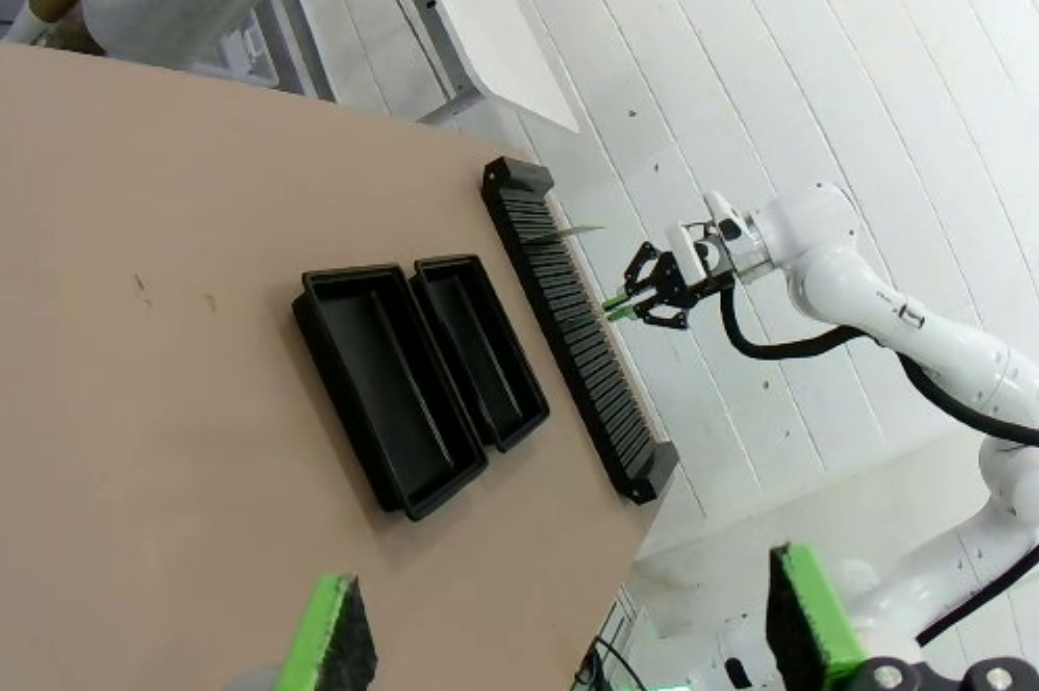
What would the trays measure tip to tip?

19.2 cm

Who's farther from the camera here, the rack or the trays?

the rack

